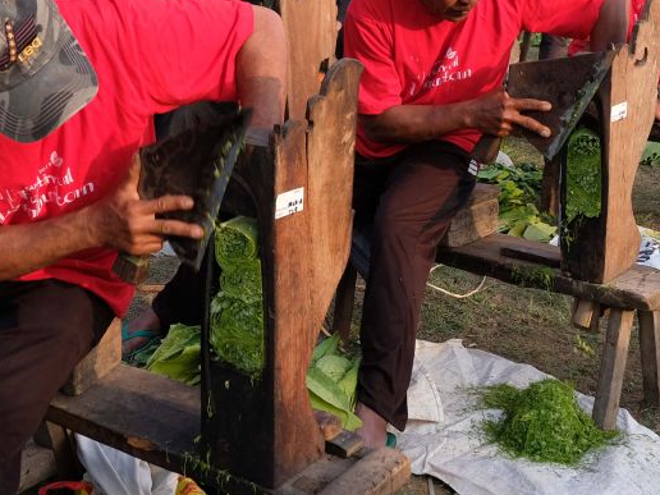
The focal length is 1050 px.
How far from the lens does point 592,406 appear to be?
395cm

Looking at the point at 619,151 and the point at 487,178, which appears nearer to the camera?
the point at 619,151

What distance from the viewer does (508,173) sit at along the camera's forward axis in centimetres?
603

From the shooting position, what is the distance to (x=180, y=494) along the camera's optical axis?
3103 millimetres

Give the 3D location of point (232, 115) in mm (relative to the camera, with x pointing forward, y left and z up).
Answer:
(2255, 212, 284)

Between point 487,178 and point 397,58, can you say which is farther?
point 487,178

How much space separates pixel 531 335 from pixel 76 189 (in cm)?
251

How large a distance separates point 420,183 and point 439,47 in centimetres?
53

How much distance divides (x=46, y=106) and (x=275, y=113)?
25.4 inches

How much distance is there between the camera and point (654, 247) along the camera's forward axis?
524cm

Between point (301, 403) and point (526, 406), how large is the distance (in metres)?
1.49

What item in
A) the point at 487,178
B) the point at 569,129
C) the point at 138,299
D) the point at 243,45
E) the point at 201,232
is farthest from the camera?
the point at 487,178

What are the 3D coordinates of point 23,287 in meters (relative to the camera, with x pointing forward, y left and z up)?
(2.68, 0.80, -0.10)

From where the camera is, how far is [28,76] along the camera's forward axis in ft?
7.76

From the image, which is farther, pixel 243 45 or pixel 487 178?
pixel 487 178

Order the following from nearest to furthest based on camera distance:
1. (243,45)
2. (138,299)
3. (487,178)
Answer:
(243,45) < (138,299) < (487,178)

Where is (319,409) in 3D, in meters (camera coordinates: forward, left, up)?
(3.10, 0.03, -0.48)

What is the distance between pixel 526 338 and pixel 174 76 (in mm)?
2315

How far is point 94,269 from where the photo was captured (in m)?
2.71

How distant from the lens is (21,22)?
233 centimetres

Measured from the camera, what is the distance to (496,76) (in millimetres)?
3954

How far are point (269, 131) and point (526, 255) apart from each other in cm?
190

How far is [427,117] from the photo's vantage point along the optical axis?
365 centimetres
